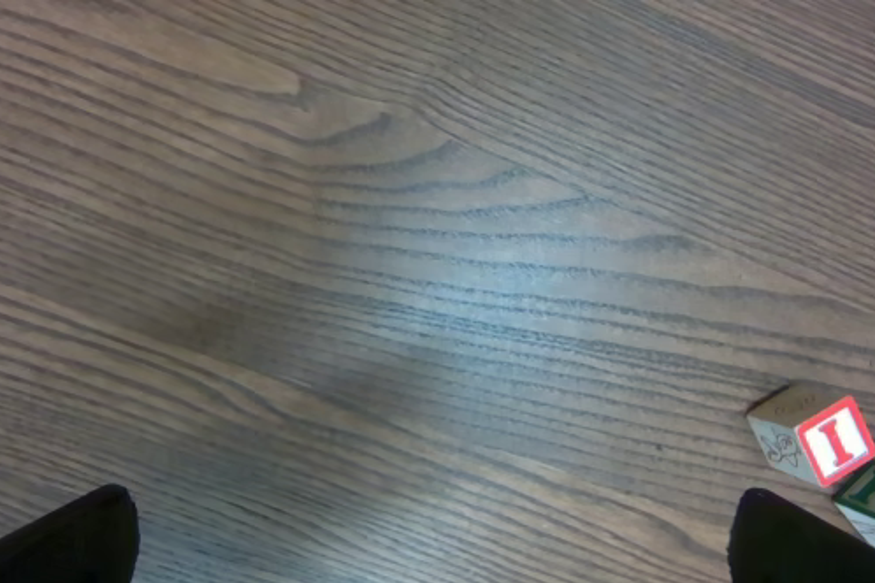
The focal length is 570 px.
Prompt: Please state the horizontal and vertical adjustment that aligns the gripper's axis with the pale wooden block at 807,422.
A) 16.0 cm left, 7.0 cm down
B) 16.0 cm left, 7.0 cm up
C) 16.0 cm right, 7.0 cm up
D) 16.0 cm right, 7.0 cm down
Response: D) 16.0 cm right, 7.0 cm down

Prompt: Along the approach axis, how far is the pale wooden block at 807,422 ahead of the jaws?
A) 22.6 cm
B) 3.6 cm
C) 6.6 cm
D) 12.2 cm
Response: D) 12.2 cm

